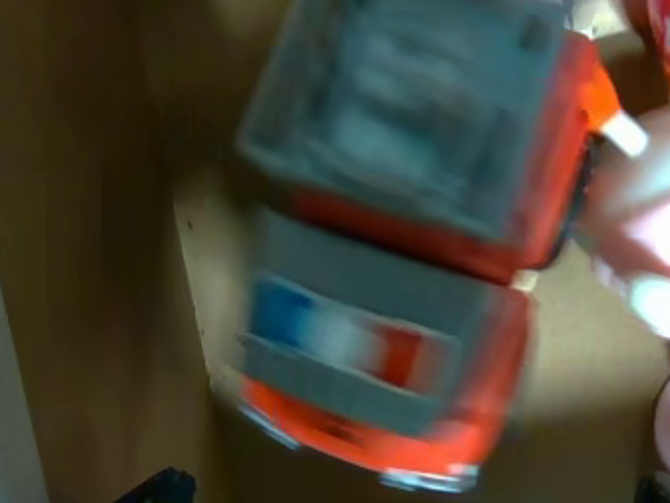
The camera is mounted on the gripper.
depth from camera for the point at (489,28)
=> 106 millimeters
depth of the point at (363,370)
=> 104 millimeters
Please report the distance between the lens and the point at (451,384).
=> 102 millimeters
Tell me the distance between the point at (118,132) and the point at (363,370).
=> 78 millimeters
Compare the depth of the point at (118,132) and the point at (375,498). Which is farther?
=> the point at (375,498)
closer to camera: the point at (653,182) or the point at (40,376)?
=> the point at (40,376)
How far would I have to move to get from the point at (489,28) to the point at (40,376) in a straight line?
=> 85 millimeters
